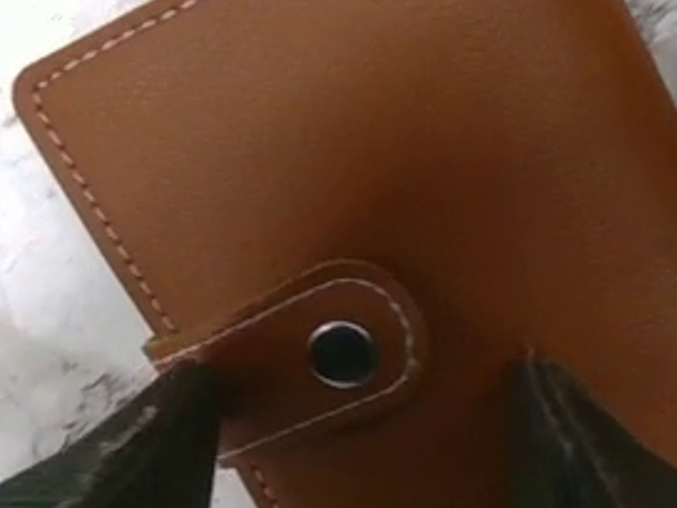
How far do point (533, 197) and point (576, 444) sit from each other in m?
0.046

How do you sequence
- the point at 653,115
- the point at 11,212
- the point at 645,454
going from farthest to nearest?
the point at 11,212 → the point at 653,115 → the point at 645,454

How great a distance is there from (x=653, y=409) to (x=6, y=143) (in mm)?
103

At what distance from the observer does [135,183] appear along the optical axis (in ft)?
0.490

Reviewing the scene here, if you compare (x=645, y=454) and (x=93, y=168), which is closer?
(x=645, y=454)

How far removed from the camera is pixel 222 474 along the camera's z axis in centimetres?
17.8

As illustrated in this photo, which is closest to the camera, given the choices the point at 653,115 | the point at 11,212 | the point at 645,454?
the point at 645,454

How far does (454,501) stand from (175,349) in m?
0.045

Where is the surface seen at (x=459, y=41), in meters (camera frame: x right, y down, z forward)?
(0.016, -0.028, 0.141)

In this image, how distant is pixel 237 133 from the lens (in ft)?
0.480

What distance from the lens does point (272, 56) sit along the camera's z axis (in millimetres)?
144

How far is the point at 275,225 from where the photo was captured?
0.488 feet

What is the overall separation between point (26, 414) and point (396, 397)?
66 millimetres

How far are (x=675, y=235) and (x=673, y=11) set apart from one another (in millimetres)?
32

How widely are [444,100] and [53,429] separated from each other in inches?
3.35

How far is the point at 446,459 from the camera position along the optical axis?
0.154 m

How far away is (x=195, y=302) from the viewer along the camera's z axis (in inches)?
6.01

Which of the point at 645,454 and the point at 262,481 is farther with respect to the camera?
the point at 262,481

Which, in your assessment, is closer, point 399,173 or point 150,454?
point 150,454

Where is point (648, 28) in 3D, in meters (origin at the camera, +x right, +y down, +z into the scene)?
(0.044, -0.032, 0.149)

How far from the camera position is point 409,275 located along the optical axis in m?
0.148

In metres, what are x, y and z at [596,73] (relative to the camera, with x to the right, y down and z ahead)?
(0.034, -0.024, 0.140)

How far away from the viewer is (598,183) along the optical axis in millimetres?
143
